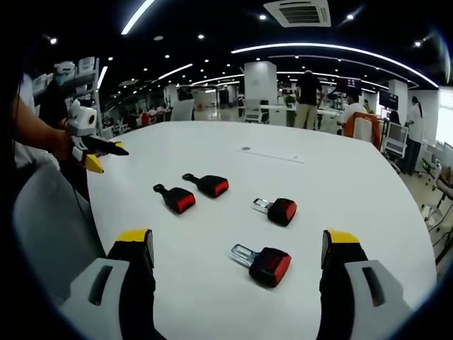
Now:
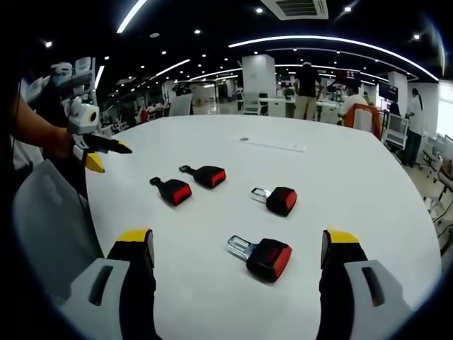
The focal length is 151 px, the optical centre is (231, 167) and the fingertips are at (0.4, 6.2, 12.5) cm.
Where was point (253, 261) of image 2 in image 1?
[256, 268]
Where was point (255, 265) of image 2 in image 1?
[257, 271]
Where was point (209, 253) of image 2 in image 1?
[212, 260]
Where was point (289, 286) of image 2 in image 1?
[288, 291]
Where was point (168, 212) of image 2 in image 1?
[172, 220]
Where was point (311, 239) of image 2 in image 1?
[310, 247]
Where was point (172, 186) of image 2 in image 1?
[176, 194]
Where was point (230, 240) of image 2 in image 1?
[233, 248]
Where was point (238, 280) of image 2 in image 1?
[239, 285]
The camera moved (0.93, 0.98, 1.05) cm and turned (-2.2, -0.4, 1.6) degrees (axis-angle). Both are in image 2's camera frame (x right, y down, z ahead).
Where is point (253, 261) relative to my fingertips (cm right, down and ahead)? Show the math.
Same point in image 1: (256, 268)
Lens distortion: too large to triangulate
Depth ~ 15.2 cm
Right of the camera ~ 2.6 cm
Down from the camera ~ 11.2 cm
From the fingertips = (right, down, depth) - fingertips = (2.6, 11.2, 15.2) - (0.4, 6.2, 12.5) = (2.2, 5.0, 2.7) cm
Between the fingers? no
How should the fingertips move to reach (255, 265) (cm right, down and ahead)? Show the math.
Same point in image 1: (257, 271)
Lens distortion: too large to triangulate
Depth ~ 14.9 cm
Right of the camera ~ 2.8 cm
Down from the camera ~ 11.6 cm
From the fingertips = (right, down, depth) - fingertips = (2.8, 11.6, 14.9) - (0.4, 6.2, 12.5) = (2.4, 5.4, 2.4) cm
Between the fingers? no
